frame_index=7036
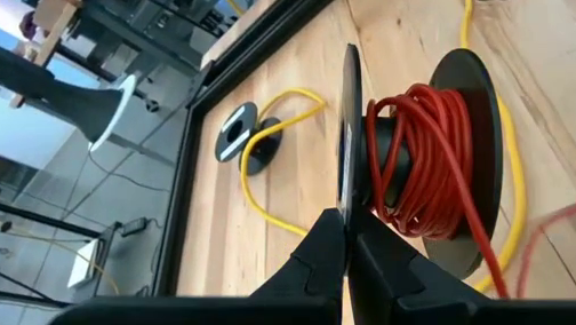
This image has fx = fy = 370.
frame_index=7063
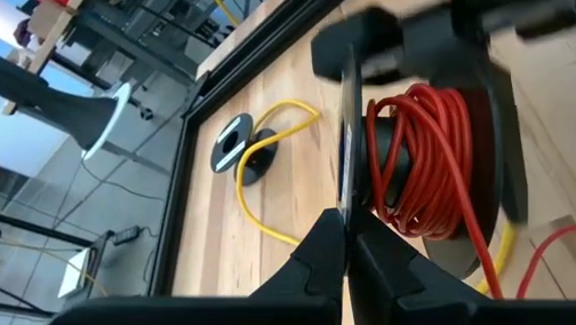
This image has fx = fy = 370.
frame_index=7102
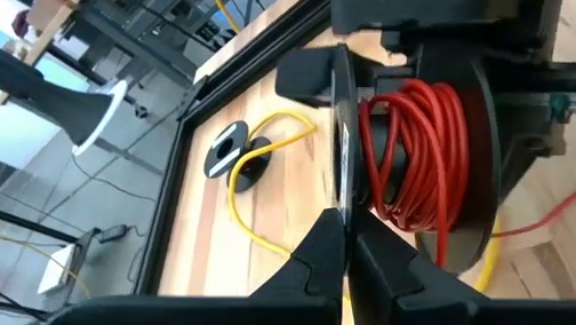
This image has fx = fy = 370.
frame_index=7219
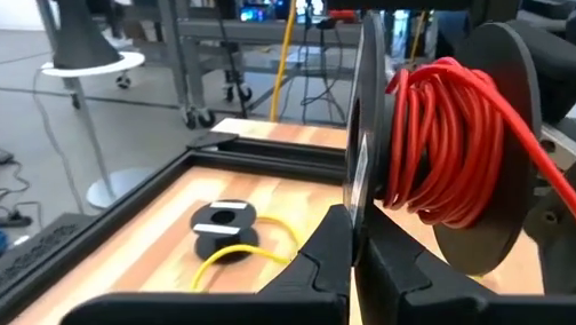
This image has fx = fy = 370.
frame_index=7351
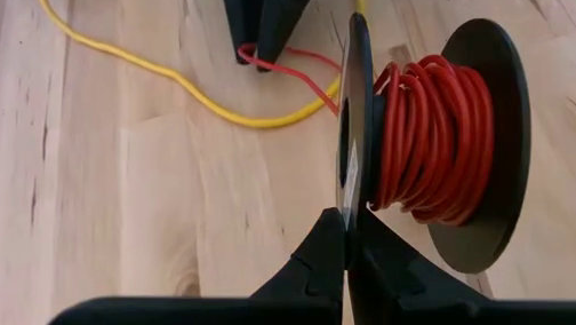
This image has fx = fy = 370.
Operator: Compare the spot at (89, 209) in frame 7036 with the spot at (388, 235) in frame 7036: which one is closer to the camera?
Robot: Looks like the spot at (388, 235) in frame 7036.
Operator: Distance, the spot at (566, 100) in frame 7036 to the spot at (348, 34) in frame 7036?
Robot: About 0.220 m, straight-line.
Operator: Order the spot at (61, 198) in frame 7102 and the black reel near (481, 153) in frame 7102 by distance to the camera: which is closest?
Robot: The black reel near (481, 153) in frame 7102 is closer.
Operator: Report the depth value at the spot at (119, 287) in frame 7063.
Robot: It's about 2.380 m away.
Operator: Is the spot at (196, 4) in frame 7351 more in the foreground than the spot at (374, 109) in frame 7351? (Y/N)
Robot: N
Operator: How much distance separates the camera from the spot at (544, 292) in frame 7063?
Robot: 0.160 m.
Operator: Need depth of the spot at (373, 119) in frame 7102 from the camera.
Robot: 0.113 m or so.
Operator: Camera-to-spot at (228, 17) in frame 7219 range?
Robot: About 2.662 m.
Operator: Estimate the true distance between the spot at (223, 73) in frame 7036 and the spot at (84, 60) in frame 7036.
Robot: ~3.306 m
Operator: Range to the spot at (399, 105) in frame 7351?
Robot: That's 0.093 m.
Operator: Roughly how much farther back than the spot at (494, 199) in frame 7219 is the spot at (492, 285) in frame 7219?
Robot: 0.232 m farther.
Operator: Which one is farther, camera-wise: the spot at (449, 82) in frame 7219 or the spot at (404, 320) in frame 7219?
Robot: The spot at (449, 82) in frame 7219, it's more distant.
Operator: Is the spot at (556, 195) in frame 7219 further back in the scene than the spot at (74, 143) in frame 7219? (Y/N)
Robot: N
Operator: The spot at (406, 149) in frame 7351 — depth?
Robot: About 0.090 m.
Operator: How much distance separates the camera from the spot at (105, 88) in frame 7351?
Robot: 0.245 m.
